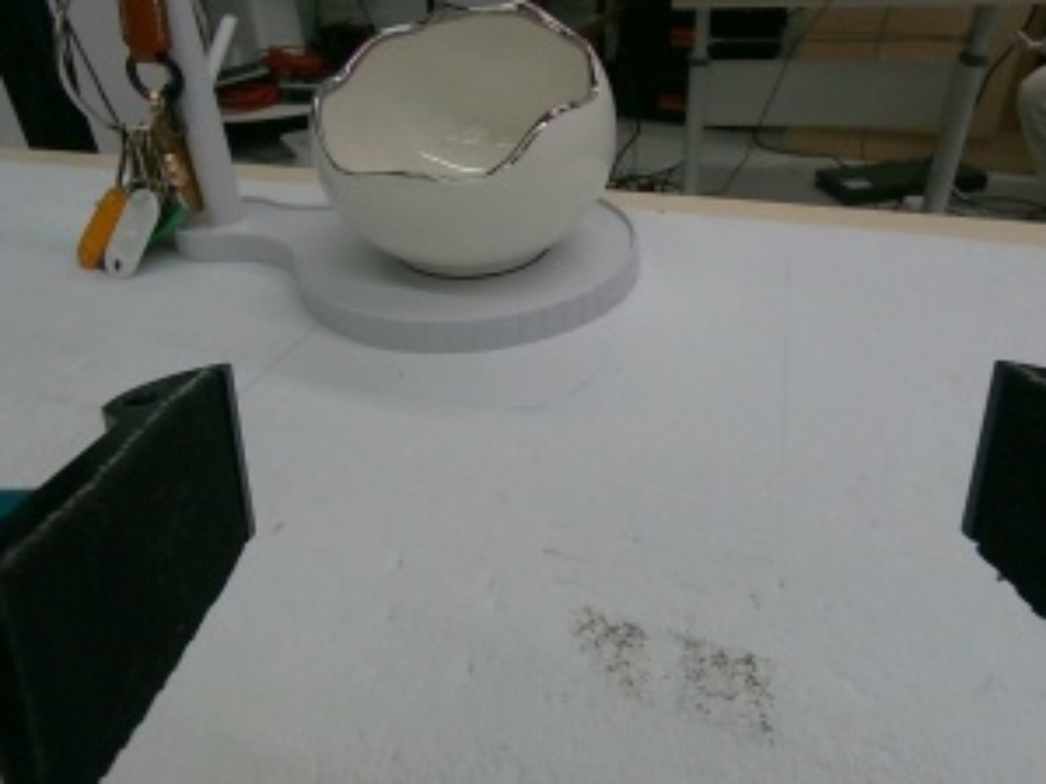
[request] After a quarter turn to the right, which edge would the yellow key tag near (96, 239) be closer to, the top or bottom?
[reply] Top
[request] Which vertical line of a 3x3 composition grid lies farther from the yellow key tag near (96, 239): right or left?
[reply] Right
